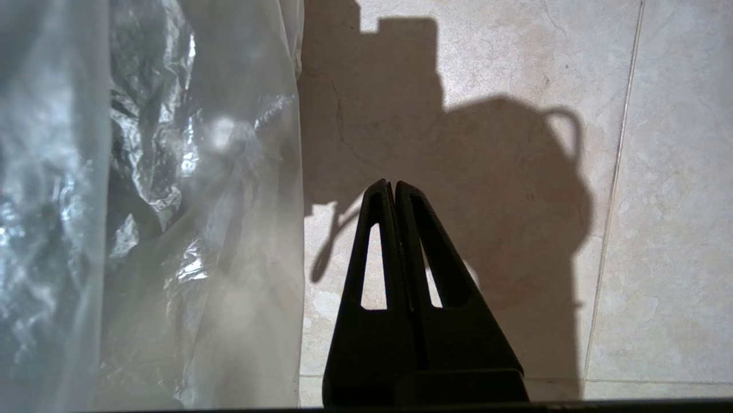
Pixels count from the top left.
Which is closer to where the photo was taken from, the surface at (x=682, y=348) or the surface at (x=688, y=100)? the surface at (x=688, y=100)
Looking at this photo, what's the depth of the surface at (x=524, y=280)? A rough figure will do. roughly 35 centimetres
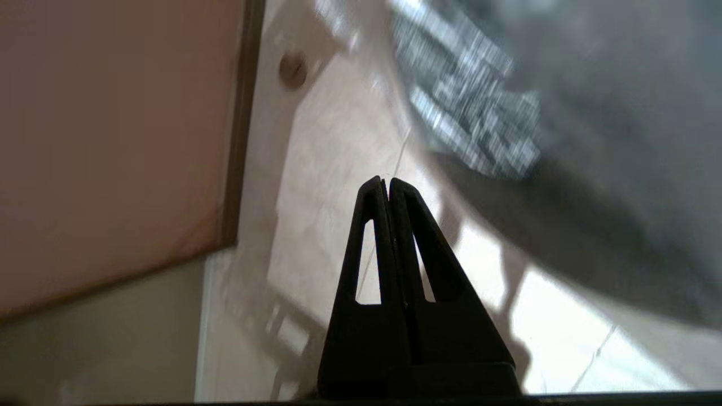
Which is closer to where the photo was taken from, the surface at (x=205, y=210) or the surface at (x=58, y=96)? the surface at (x=58, y=96)
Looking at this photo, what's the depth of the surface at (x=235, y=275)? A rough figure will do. roughly 77 centimetres
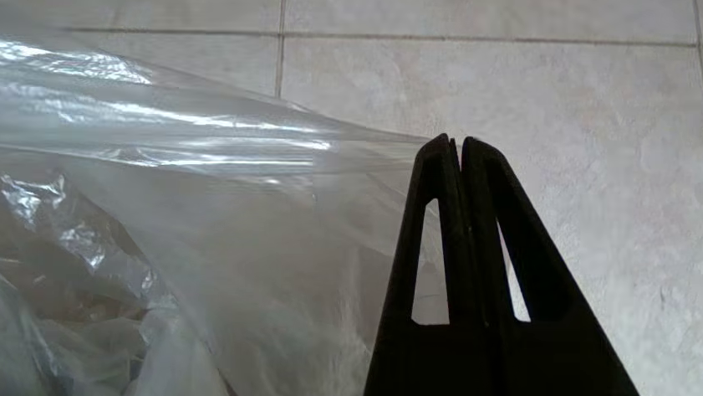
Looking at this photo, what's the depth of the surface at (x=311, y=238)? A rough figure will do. roughly 33 centimetres
